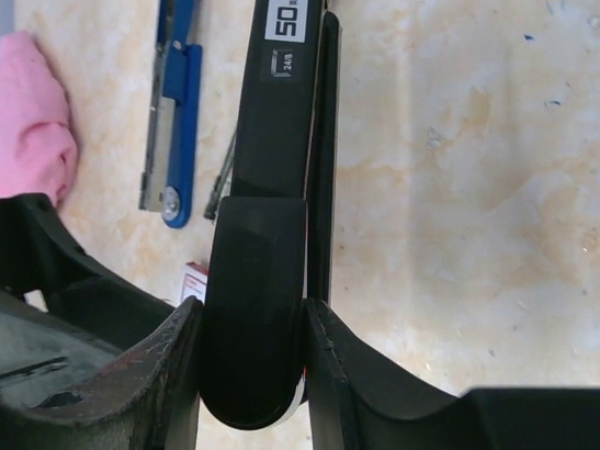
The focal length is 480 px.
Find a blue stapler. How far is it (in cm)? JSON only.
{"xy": [177, 70], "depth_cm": 38.4}
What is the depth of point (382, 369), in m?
0.088
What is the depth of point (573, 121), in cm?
20.6
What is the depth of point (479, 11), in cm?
23.4
